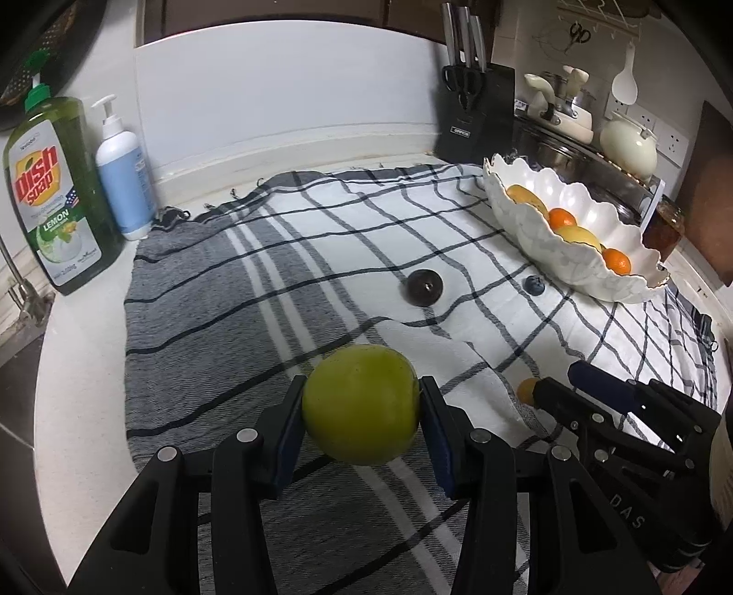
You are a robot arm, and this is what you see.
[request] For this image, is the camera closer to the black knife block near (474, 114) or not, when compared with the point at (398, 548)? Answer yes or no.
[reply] No
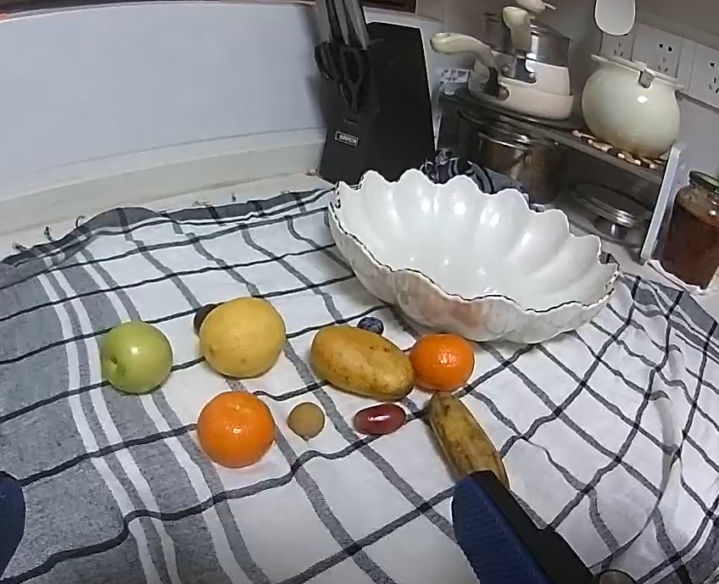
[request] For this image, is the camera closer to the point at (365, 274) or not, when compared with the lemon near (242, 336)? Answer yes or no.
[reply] No
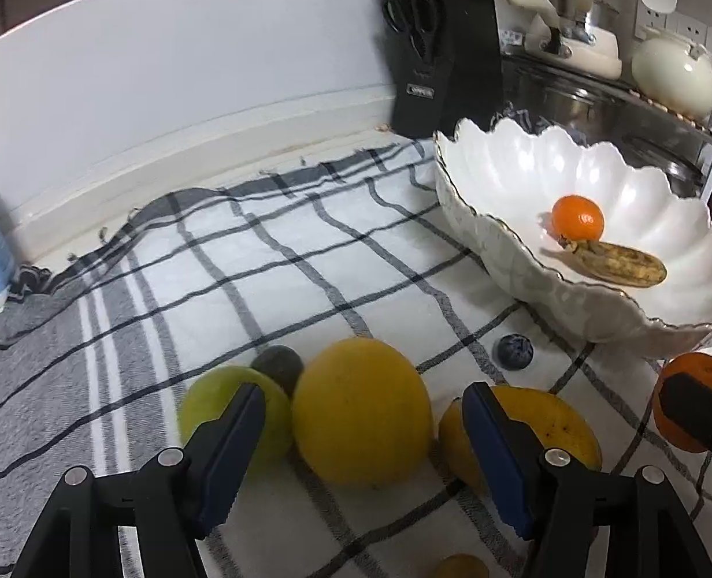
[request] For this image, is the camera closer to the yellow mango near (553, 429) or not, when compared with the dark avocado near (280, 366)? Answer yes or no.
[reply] Yes
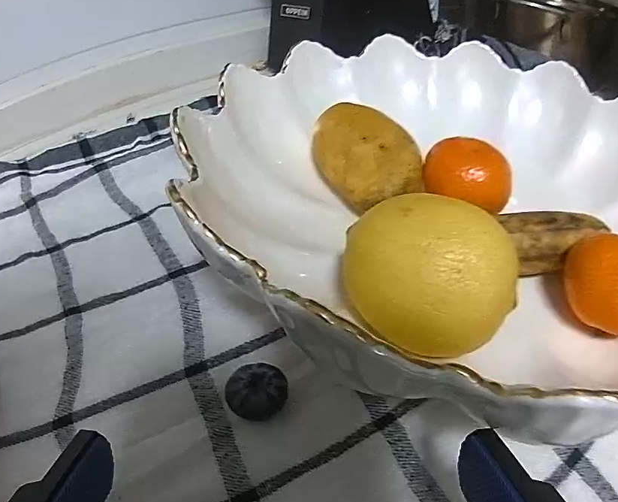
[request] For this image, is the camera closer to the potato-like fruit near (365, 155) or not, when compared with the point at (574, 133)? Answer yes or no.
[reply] Yes
